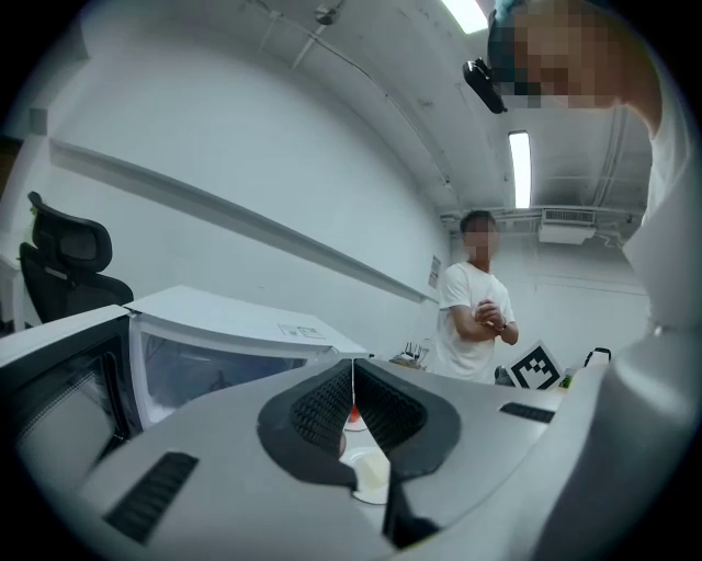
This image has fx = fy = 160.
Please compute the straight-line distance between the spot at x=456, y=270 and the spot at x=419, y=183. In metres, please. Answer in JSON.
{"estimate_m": 2.181}
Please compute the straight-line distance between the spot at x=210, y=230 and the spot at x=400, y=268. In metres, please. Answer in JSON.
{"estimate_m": 2.009}
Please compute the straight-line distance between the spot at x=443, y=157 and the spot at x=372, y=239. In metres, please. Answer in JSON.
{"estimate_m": 1.644}
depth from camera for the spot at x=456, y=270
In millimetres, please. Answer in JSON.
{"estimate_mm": 715}
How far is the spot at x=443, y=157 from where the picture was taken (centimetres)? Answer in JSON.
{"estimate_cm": 179.2}
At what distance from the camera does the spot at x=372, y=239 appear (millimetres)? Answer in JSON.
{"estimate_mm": 1712}
